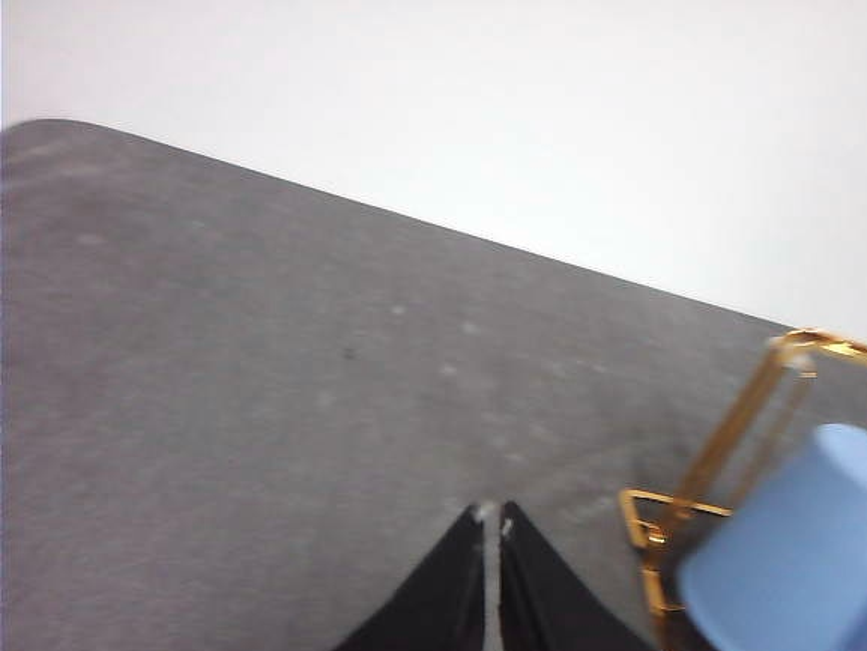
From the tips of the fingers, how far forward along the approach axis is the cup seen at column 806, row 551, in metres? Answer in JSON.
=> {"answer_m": 0.154}
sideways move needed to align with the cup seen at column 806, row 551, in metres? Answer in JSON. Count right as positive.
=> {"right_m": 0.140}
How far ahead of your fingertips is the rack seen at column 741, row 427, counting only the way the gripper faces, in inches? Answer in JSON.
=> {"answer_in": 9.0}
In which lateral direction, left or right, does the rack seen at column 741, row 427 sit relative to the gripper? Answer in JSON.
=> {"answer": "right"}
